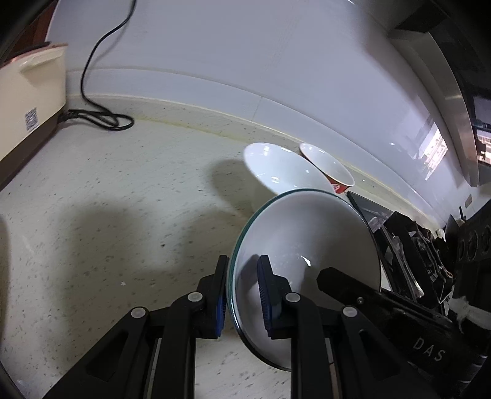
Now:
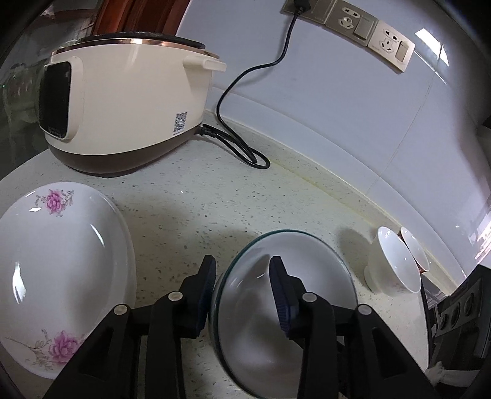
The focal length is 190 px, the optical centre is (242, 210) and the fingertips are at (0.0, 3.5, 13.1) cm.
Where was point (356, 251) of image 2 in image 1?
[237, 181]
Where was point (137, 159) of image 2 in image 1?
[5, 170]
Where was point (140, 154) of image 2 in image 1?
[5, 165]
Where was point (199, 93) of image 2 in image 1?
[46, 86]
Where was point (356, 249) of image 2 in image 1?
[236, 179]
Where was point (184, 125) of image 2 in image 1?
[37, 120]
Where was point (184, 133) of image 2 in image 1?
[40, 127]
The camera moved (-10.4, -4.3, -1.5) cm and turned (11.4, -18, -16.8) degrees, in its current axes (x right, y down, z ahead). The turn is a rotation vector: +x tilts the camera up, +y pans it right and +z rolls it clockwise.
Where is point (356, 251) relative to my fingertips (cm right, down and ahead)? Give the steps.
Same point in image 1: (237, 181)
Lens distortion: too large to triangulate
Depth ≈ 26.0 cm
Right of the camera ≈ 18.3 cm
Down from the camera ≈ 6.6 cm
From the fingertips = (right, down, depth) − fingertips = (18.3, 6.6, 26.0) − (0.0, 3.5, 13.1) = (18.3, 3.1, 12.9) cm
Would closing now pinch that exact spot? no
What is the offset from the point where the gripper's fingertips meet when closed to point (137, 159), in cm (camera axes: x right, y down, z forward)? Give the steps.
Same point in image 1: (5, 170)
Lens distortion: too large to triangulate
Depth ≈ 19.1 cm
Right of the camera ≈ -12.3 cm
Down from the camera ≈ -5.9 cm
From the fingertips = (right, down, depth) − fingertips = (-12.3, -5.9, 19.1) − (0.0, 3.5, 13.1) = (-12.3, -9.4, 6.0) cm
Would closing now pinch that exact spot? no
